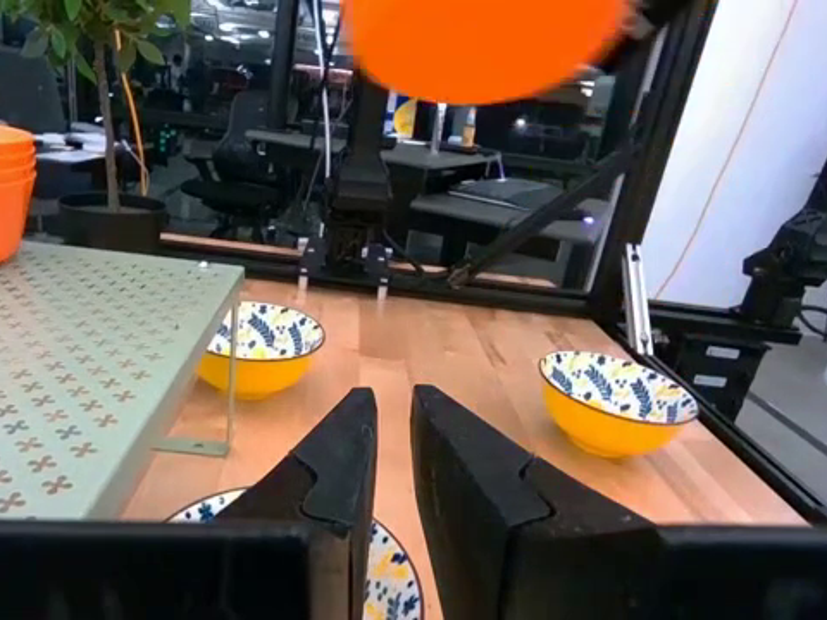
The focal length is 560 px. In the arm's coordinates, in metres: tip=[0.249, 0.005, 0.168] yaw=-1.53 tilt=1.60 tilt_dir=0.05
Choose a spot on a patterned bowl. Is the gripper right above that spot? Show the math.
Patterned bowl: at (395, 595)
Spot straight below the gripper: (361, 597)
Offset right in the picture ~ 0.029 m
Offset up in the picture ~ 0.088 m
Picture right, in the arm's axes = (cos(yaw), sin(yaw)) = (cos(-1.53), sin(-1.53)) = (0.041, -0.999)
Picture up, in the arm's axes = (-sin(yaw), cos(yaw)) = (0.999, 0.041)
Move = offset right * picture right + offset up * picture up = 0.029 * (0.041, -0.999) + 0.088 * (0.999, 0.041) = (0.089, -0.025) m
Target = tip + move = (0.249, 0.005) + (0.089, -0.025) = (0.338, -0.020) m
Distance to move = sqrt(0.089**2 + (-0.025)**2) = 0.092 m
Lined up (within 0.02 m)? 0.092 >= 0.02, so no
